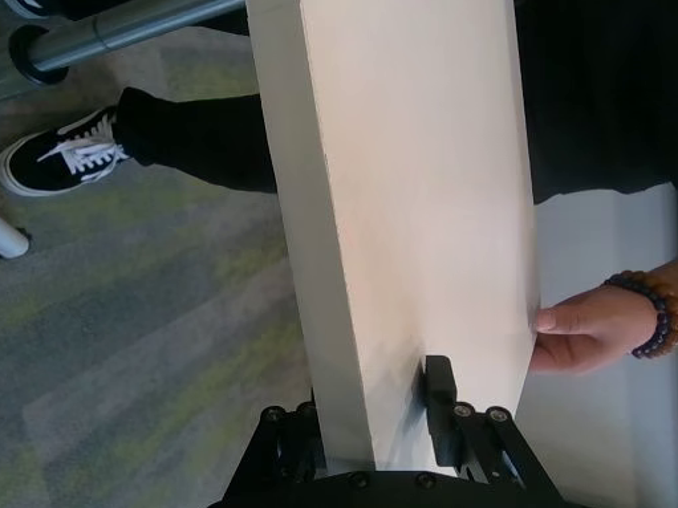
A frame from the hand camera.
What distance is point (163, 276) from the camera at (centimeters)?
111.0 centimeters.
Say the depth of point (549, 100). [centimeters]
51.4 centimeters.
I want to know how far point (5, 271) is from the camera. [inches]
32.5 inches.
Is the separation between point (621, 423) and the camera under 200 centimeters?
Yep.
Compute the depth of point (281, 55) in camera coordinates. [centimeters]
12.0 centimeters.
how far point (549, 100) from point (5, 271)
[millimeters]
818 millimeters.
